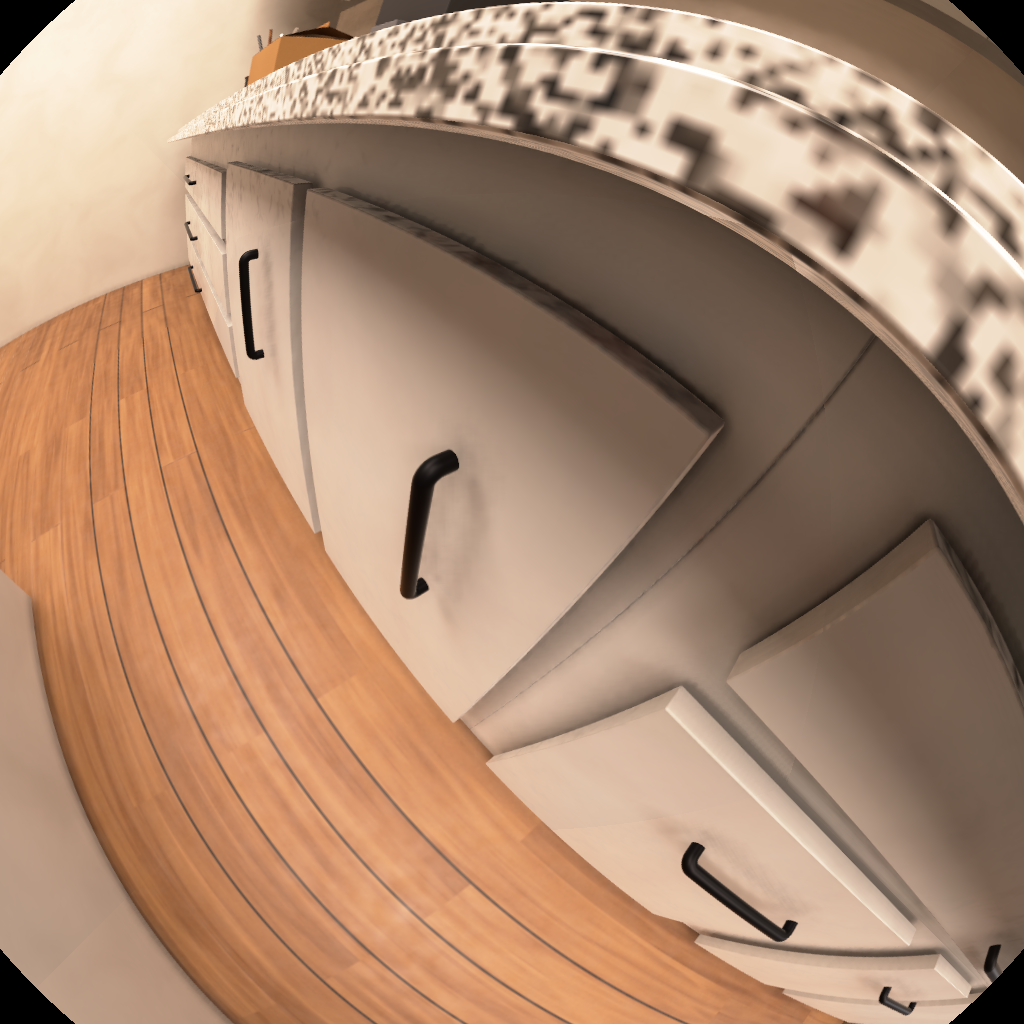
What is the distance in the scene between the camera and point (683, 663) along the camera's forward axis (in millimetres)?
261

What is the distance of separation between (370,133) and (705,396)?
376 millimetres

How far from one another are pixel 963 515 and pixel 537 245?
0.264 metres

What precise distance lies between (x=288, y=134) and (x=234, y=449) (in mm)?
894

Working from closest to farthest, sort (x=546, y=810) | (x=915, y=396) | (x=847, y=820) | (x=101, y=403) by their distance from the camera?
(x=915, y=396) → (x=847, y=820) → (x=546, y=810) → (x=101, y=403)

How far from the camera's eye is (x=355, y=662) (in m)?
0.765

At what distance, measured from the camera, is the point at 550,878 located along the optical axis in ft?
1.887

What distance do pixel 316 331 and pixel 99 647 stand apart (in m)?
0.900

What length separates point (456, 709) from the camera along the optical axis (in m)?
0.607

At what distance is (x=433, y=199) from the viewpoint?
23.7 centimetres

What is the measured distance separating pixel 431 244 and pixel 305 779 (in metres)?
0.845

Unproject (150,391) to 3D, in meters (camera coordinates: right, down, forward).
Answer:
(-1.312, -0.437, 1.012)

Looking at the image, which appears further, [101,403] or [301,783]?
[101,403]

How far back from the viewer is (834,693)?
14.3 centimetres

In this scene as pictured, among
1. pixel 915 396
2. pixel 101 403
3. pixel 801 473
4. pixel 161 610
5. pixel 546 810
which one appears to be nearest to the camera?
pixel 915 396

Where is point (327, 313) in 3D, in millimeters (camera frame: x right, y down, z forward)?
(-191, -205, 356)

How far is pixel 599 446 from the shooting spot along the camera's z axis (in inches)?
7.75

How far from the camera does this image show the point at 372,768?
2.106 feet

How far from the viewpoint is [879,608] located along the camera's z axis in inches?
4.60

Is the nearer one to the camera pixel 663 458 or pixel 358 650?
pixel 663 458

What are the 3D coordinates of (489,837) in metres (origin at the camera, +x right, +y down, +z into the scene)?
(-0.044, 0.633, 0.612)

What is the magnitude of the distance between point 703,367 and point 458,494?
7.92 inches

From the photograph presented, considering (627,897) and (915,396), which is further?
(627,897)
